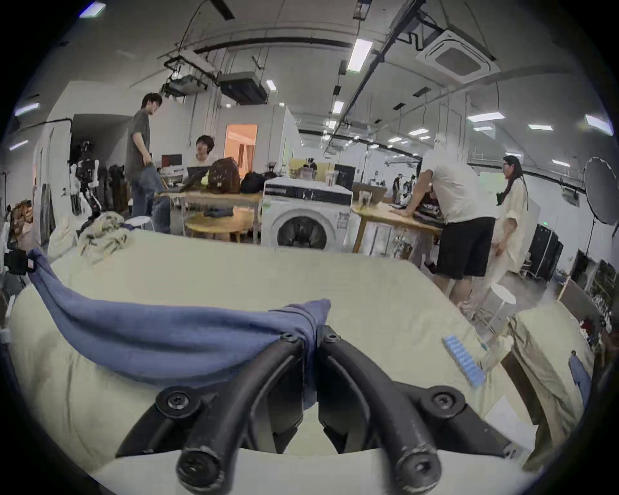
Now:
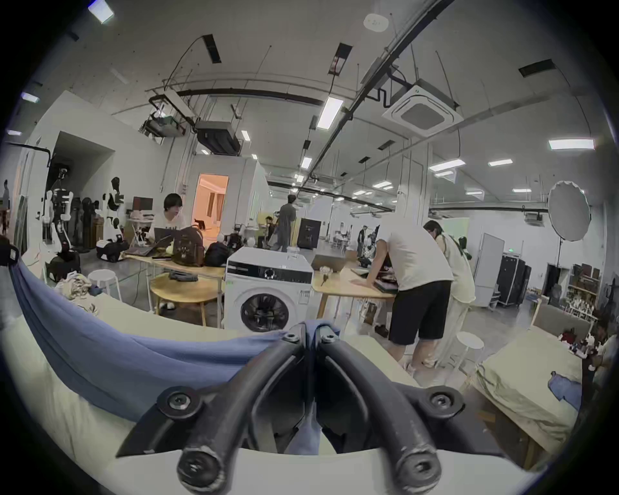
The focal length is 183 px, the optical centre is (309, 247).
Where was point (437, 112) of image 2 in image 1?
[472, 59]
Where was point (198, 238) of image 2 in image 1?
[234, 167]
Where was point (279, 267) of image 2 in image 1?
[318, 189]
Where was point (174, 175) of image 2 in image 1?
[200, 130]
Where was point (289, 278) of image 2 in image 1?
[328, 199]
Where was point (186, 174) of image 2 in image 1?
[213, 128]
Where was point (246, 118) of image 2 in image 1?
[270, 68]
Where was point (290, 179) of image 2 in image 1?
[322, 126]
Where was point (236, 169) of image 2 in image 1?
[265, 117]
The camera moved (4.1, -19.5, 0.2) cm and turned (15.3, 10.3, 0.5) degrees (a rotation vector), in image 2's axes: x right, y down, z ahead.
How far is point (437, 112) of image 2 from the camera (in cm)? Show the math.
In image 1: (472, 59)
Lens distortion: too large to triangulate
Depth by eye ≈ 182.7 cm
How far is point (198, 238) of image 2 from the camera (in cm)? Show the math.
In image 1: (234, 167)
Lens distortion: too large to triangulate
Depth by eye ≈ 116.3 cm
